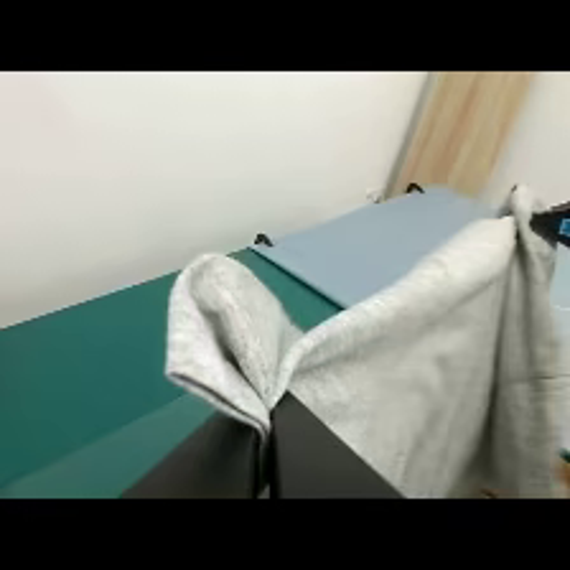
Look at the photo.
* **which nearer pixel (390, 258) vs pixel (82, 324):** Pixel (82, 324)
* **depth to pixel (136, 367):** 41.3 inches
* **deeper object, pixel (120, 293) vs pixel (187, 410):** Pixel (120, 293)
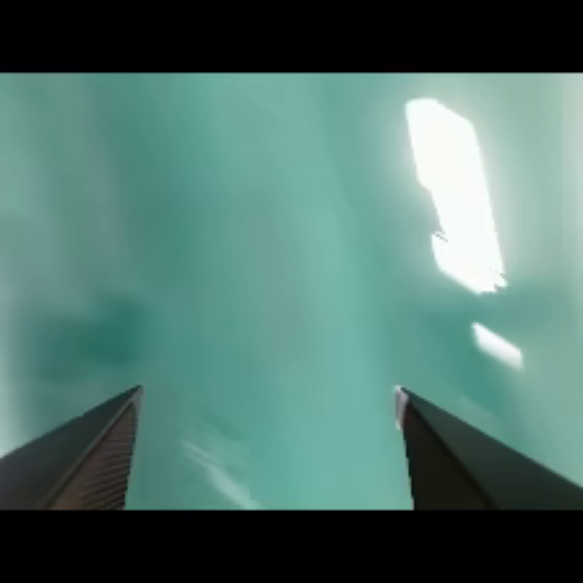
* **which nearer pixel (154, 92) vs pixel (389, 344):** Pixel (154, 92)
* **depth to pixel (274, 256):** 12.8 inches
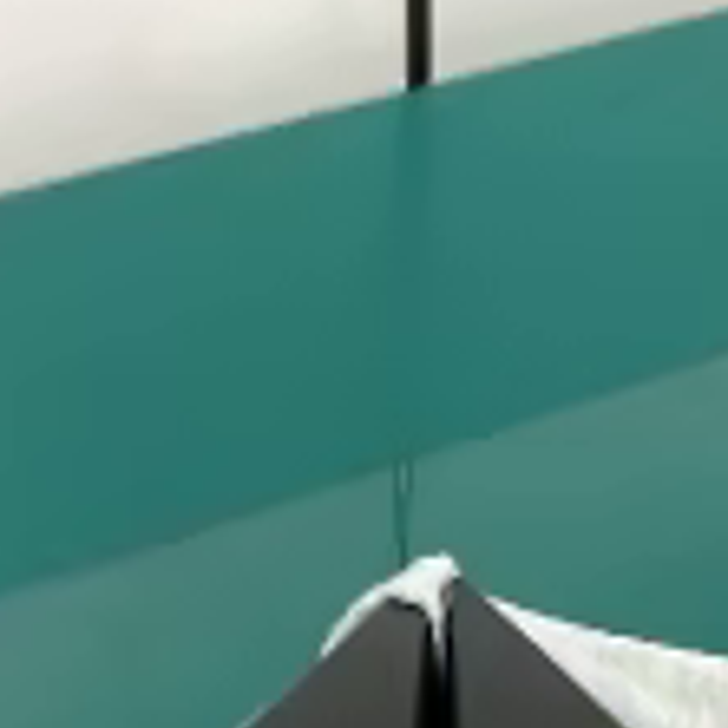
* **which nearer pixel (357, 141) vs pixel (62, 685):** Pixel (62, 685)
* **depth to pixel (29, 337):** 36.7 inches
